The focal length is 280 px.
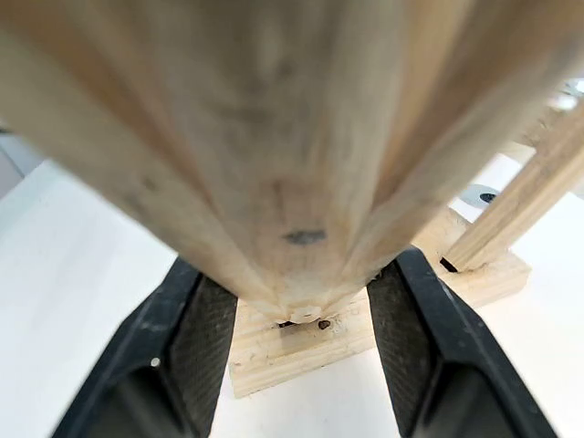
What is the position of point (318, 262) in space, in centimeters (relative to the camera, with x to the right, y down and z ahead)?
(0.5, 0.8, 6.1)

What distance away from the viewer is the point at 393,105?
39 millimetres

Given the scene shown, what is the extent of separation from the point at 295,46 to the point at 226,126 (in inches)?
0.52

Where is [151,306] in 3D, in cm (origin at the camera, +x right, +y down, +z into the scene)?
(-3.2, 1.7, 6.2)

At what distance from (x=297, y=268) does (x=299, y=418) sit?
4.95 inches

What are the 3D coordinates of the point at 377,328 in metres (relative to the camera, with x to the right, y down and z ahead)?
(0.023, 0.029, 0.080)

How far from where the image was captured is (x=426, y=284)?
6.5cm

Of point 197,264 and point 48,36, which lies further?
point 197,264

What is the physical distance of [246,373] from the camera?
0.147 meters

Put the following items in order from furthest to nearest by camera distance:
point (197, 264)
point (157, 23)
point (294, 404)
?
1. point (294, 404)
2. point (197, 264)
3. point (157, 23)

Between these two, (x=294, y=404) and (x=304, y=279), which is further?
(x=294, y=404)

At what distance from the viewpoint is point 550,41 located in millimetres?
34

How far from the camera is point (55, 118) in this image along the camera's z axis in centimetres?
3.7

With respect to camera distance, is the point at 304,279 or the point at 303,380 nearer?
the point at 304,279

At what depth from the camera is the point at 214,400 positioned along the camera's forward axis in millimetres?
72

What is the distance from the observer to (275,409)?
0.152m

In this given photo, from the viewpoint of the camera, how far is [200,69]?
3.5cm

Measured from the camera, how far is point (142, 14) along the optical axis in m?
0.032

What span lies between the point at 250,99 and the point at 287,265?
3.6cm

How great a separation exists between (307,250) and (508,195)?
15.1 centimetres

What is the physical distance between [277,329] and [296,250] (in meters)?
0.114

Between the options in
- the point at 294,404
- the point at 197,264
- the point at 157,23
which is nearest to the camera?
the point at 157,23

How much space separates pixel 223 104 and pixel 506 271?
0.224 metres
